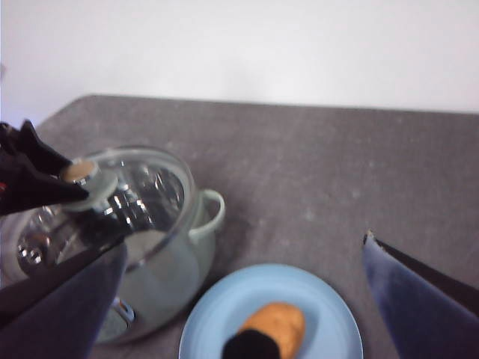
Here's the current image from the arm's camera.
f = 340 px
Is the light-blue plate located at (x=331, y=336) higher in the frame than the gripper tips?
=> no
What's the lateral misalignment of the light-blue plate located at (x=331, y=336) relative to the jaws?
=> right 3.9 inches
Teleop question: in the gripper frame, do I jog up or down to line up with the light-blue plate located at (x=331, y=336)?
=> down
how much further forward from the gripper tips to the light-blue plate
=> ~7.2 inches
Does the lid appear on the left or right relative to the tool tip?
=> left
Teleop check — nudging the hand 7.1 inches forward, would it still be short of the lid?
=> yes
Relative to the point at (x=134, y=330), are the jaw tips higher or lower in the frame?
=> higher
